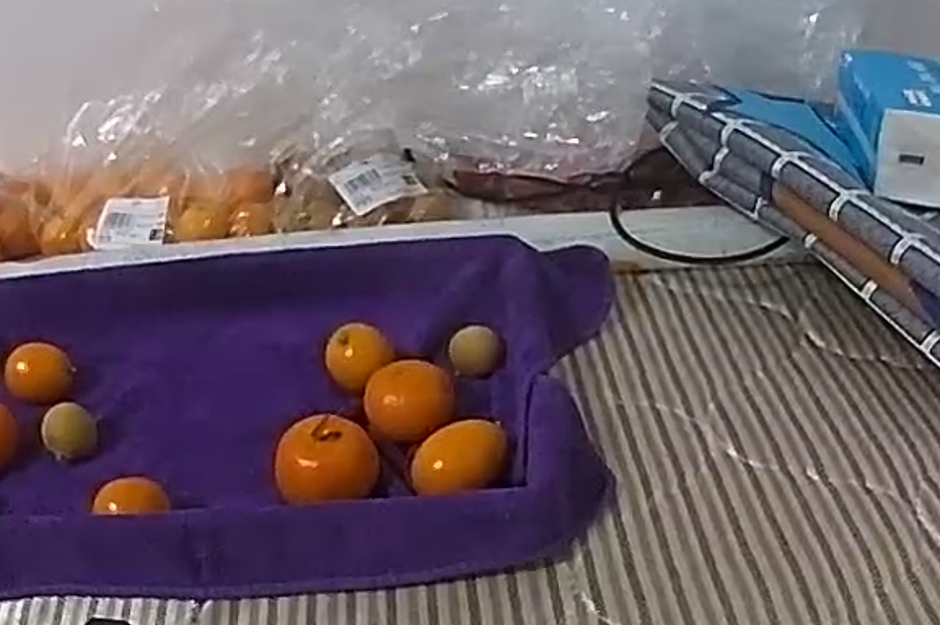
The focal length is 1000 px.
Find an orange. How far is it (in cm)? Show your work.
Location: (323, 464)
Edge pixels: (274, 461), (378, 454)
Span in pixels = √((378 − 274)² + (461 − 454)²) = 104 px
Physical span ≈ 4.3 cm
Distance from the camera = focal length × physical span ÷ span in pixels = 1000 × 4.3 ÷ 104 = 41.3 cm
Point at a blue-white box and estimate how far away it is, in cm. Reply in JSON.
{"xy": [929, 140], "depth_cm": 53.2}
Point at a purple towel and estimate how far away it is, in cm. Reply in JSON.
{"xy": [196, 360], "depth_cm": 50.5}
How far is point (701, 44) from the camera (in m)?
0.634
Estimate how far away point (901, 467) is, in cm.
43.0
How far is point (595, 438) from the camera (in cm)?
45.6
